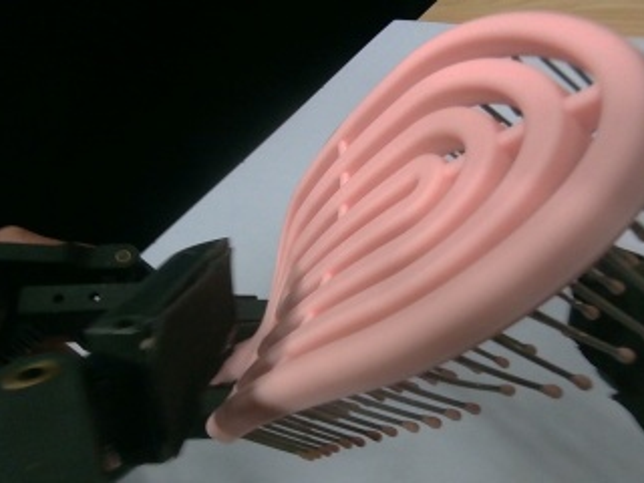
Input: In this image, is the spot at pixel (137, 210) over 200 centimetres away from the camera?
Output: No
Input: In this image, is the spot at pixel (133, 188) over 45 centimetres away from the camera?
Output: Yes
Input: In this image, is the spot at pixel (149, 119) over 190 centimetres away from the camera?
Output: No
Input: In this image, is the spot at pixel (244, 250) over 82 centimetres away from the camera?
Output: No
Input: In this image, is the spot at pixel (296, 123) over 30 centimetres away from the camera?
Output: Yes
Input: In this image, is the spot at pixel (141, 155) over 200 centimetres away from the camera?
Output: No
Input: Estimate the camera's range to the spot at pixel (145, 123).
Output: 104.0 centimetres
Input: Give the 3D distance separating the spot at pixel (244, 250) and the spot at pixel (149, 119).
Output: 78.3 centimetres
